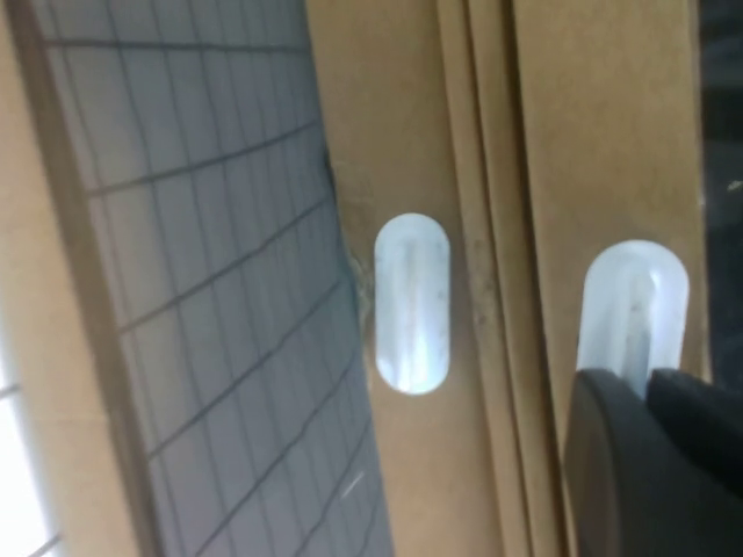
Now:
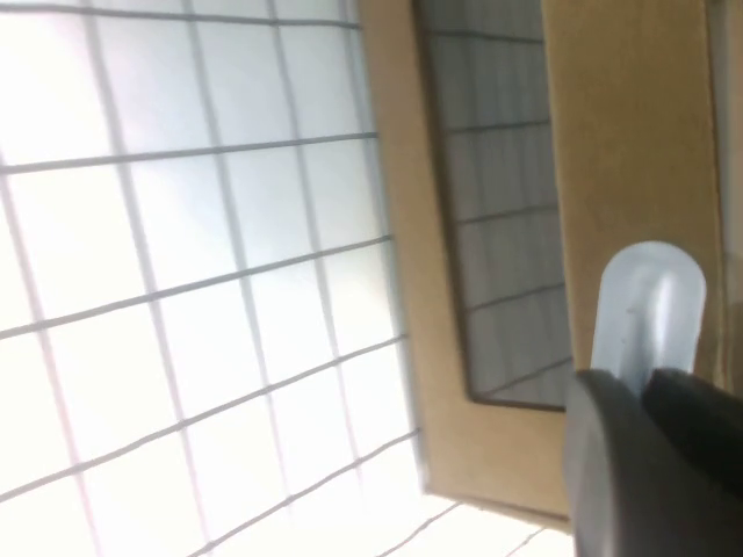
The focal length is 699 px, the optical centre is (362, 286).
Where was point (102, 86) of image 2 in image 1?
out of view
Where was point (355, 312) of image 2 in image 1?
out of view
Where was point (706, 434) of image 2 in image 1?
on the gripper
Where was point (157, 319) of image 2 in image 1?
out of view
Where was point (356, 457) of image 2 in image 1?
out of view
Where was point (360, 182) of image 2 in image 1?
out of view
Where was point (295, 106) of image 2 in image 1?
out of view
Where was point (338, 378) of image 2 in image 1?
out of view
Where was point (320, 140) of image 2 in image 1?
out of view
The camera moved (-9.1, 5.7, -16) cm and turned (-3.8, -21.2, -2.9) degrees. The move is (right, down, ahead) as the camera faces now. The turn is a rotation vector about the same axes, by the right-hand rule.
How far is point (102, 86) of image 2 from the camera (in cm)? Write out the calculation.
In image 1: out of view, so can't triangulate
Depth ≈ 25.1 cm
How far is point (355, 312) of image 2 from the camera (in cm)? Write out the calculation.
In image 1: out of view, so can't triangulate
Depth ≈ 32.9 cm
